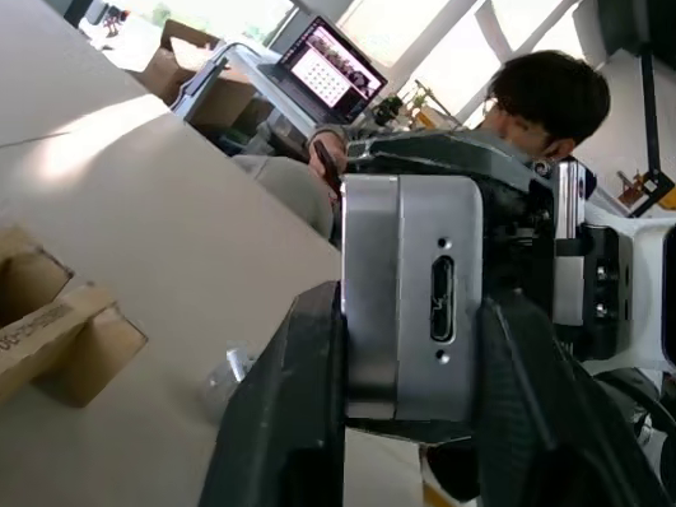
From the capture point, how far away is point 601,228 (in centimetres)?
14.8

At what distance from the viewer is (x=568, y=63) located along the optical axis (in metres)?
0.937

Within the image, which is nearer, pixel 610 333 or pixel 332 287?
pixel 332 287

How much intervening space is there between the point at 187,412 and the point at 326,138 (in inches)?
32.80

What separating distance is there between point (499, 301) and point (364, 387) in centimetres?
2.7

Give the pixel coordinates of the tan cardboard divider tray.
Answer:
(17, 322)

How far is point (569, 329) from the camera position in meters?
0.149

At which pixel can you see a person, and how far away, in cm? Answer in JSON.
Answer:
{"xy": [551, 93], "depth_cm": 93.2}

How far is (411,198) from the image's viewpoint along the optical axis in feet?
0.279

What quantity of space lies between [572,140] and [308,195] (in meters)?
0.575

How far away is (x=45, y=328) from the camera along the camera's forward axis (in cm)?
20.8

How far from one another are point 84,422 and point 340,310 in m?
0.204

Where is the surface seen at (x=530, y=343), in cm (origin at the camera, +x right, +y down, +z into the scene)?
(2.7, 1.3, 7.1)

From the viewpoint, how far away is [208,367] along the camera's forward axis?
31.7cm

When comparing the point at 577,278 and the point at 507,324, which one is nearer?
the point at 507,324

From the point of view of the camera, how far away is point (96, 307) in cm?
23.3

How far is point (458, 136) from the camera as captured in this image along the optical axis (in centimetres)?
10.4

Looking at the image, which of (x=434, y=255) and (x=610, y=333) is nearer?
(x=434, y=255)

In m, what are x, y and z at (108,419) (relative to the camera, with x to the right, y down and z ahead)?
(-0.112, 0.081, 0.244)
